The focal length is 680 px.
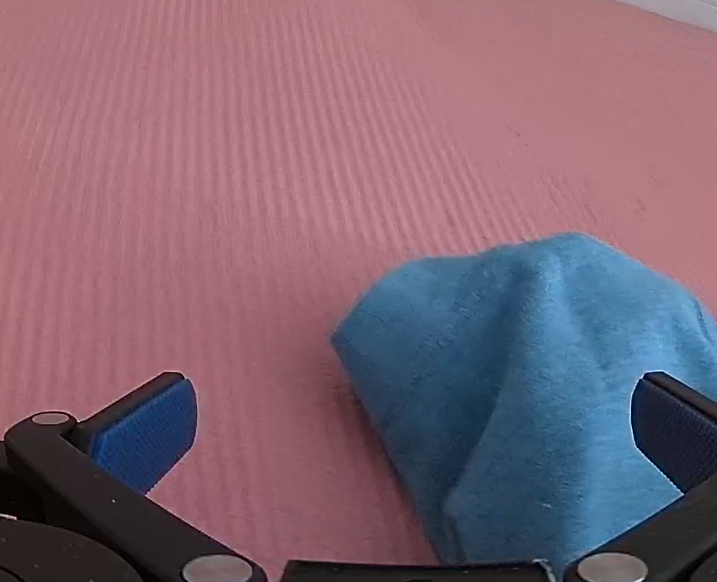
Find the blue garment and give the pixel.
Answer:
(555, 388)

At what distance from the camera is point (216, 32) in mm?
342

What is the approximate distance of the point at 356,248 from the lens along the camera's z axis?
265mm

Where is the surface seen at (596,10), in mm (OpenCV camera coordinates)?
(204, -241, 520)

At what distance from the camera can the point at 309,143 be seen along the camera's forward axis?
30.1 cm

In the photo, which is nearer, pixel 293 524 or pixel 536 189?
pixel 293 524

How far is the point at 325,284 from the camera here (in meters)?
0.251

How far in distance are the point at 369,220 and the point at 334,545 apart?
138 mm

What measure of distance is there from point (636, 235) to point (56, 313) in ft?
0.887

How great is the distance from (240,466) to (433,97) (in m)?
0.235

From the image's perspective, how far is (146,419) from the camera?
121mm

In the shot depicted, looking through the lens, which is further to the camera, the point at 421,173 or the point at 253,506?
the point at 421,173

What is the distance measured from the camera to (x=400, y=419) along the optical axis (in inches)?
7.79

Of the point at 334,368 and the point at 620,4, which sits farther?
the point at 620,4

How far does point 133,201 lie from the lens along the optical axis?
25.2 centimetres

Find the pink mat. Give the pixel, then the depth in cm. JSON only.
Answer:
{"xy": [139, 153], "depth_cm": 27.0}

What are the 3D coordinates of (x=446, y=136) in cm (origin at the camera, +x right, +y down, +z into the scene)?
(4.4, -7.8, 33.3)

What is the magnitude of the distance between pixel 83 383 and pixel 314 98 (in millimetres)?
191

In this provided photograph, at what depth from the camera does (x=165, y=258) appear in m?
0.239
